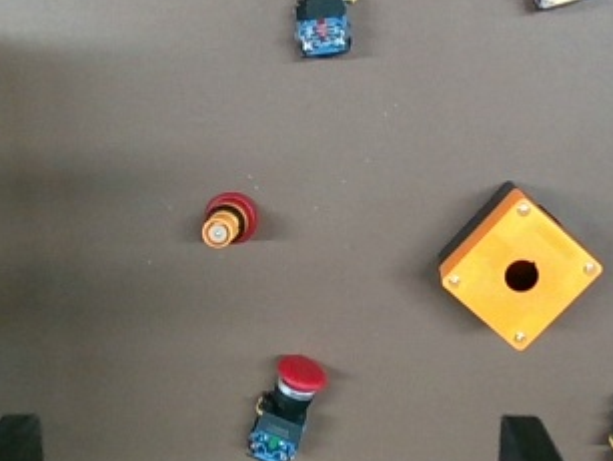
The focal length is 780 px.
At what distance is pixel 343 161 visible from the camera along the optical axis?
0.553 metres

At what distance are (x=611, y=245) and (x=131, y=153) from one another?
0.352m

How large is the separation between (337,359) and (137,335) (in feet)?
0.506

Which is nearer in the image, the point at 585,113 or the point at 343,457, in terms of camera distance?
the point at 585,113

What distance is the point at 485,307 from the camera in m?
0.503

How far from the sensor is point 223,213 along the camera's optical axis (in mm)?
538

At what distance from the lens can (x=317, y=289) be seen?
58.0 cm

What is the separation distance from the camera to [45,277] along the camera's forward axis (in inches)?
23.75

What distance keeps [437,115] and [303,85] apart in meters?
0.096

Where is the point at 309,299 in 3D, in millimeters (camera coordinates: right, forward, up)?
(3, 582, -50)

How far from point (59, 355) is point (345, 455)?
23.5 centimetres

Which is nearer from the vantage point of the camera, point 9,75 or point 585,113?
point 585,113

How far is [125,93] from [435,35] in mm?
225

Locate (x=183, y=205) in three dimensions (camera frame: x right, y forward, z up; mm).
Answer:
(-90, 575, 19)

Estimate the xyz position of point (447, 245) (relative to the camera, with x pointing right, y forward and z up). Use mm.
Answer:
(102, 559, -10)

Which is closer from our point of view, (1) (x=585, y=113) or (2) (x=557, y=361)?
(1) (x=585, y=113)

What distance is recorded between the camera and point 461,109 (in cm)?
53.3

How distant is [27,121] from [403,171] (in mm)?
278

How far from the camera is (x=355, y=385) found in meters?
0.595

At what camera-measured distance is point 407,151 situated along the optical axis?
0.545m

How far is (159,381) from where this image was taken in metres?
0.614

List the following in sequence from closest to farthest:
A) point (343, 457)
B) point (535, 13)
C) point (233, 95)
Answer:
point (535, 13) → point (233, 95) → point (343, 457)

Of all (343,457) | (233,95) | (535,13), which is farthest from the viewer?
(343,457)
